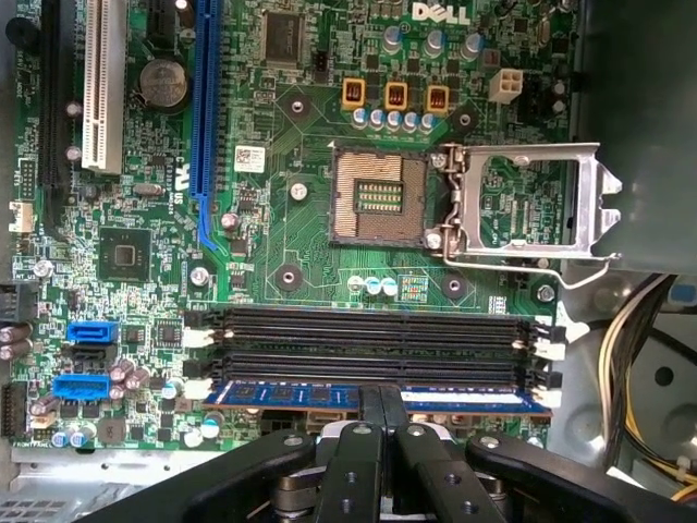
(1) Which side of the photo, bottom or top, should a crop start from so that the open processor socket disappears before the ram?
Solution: top
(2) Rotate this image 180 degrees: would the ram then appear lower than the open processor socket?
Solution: no
